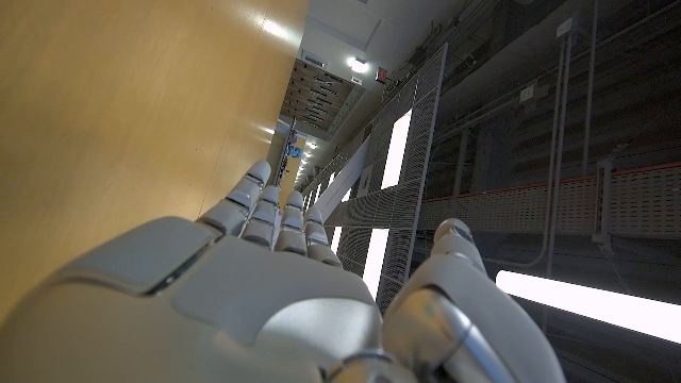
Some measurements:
<question>depth of the surface at <453, 31>
Measure in feet.</question>
<answer>approximately 14.3 feet</answer>
<question>Judging from the image, how far is the surface at <453, 31> from the surface at <172, 79>, in feet?</question>
<answer>approximately 17.9 feet</answer>
<question>Work out how far the surface at <432, 40> is from the camera's viewpoint. Measure in feet.</question>
<answer>approximately 16.0 feet</answer>
